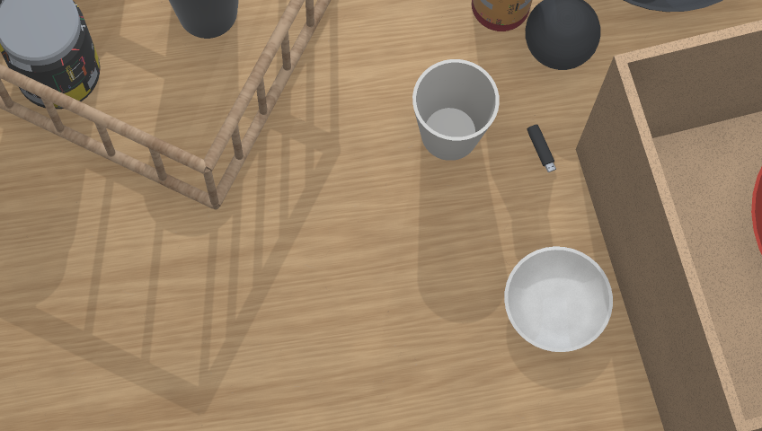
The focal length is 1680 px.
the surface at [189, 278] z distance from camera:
1.45 metres.
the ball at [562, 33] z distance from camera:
1.46 metres.
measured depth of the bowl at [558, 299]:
1.45 metres.
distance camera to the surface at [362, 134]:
1.49 metres.
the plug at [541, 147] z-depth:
1.49 metres.
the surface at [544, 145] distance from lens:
1.49 metres.
